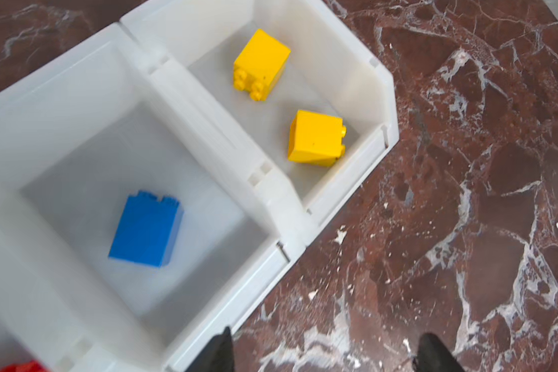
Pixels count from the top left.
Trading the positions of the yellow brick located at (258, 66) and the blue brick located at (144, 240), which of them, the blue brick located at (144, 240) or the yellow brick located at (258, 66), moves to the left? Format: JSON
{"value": "the yellow brick"}
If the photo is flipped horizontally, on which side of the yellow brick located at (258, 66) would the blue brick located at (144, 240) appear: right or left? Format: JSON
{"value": "right"}
